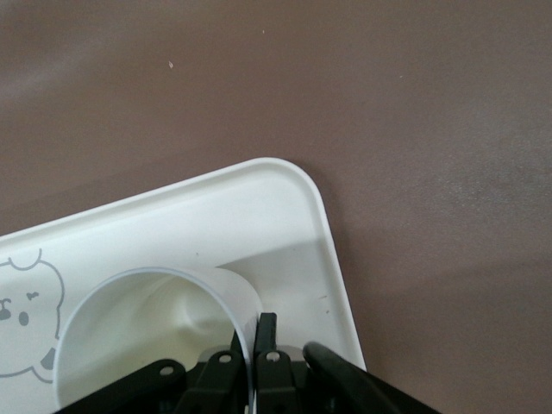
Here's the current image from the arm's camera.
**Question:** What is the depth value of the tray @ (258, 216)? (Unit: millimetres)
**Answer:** About 199 millimetres from the camera.

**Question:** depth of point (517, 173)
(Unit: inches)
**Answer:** It's roughly 6.9 inches from the lens.

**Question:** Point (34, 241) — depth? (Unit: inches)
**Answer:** Roughly 9.1 inches from the viewpoint.

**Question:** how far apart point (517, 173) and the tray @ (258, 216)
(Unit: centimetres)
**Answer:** Roughly 14.3 centimetres in a straight line.

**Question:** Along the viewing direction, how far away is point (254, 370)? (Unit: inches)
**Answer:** 4.9 inches.

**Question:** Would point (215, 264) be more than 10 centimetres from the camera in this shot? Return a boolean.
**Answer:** True

